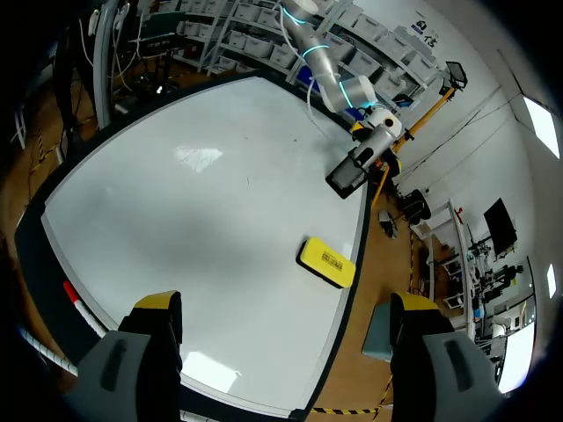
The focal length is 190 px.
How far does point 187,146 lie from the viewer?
1.038 feet

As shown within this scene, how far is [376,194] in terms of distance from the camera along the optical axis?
175.8 cm

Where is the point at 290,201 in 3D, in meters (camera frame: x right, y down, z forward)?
(0.009, -0.026, 0.363)

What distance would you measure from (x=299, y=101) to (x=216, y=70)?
214.6 centimetres

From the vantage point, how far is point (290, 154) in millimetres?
440

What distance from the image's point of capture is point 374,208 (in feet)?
6.40

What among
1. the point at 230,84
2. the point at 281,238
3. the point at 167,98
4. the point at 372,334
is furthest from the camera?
the point at 372,334

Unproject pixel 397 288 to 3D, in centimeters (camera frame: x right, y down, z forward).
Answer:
(111.3, 73.8, 151.2)

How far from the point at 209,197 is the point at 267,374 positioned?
292 millimetres

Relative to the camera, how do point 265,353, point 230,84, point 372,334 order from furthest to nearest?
point 372,334, point 230,84, point 265,353

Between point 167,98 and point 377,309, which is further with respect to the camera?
point 377,309

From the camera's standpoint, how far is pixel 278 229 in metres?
0.32

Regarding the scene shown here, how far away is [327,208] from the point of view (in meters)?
0.40

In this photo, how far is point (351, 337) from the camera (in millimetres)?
1080

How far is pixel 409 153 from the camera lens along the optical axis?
6.783 feet

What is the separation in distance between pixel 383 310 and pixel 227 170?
147.3 centimetres

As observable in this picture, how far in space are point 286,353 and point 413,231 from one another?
2.69 meters

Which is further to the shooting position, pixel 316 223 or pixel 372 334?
pixel 372 334

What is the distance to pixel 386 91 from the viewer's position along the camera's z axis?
1.34 m

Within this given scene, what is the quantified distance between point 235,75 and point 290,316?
80.2 centimetres

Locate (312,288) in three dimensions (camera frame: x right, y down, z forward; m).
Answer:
(0.045, 0.123, 0.292)

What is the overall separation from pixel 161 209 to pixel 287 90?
27.36 inches
